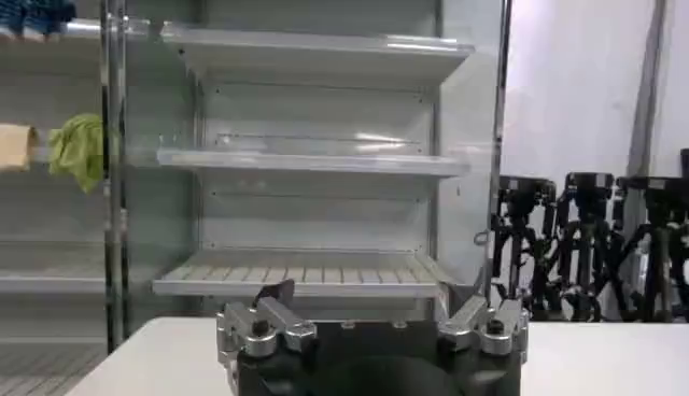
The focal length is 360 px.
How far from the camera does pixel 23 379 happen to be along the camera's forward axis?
1.12 m

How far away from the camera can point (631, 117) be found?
1.70m

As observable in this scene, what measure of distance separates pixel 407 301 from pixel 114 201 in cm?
104.0

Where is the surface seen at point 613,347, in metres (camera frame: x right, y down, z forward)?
(0.445, 0.240, 0.586)

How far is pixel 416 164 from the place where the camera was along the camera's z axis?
3.339 feet

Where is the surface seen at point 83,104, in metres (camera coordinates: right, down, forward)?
(-0.969, -0.361, 1.300)

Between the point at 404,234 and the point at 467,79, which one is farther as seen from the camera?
the point at 404,234

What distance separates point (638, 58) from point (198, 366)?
7.104 ft

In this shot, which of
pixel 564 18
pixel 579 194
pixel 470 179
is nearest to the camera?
pixel 470 179

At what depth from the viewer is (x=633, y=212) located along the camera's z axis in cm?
138.6

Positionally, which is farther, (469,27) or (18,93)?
(18,93)

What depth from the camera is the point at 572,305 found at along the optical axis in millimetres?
1211

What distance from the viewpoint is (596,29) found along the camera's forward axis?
1.62 m

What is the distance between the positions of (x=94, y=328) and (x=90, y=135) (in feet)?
2.64

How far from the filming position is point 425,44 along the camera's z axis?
3.345 feet

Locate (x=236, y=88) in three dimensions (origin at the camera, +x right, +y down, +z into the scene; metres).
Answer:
(-0.413, -0.430, 1.338)

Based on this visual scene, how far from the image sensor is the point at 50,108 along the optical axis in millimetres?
1294

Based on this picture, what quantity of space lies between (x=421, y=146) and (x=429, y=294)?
608mm

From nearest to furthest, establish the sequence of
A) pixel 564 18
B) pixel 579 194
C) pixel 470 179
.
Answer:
pixel 470 179 < pixel 579 194 < pixel 564 18

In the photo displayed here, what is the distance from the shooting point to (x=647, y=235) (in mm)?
1343

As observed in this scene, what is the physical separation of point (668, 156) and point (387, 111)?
1479 millimetres

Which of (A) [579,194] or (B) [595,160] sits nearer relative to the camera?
(A) [579,194]

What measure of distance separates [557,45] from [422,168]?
1133 millimetres
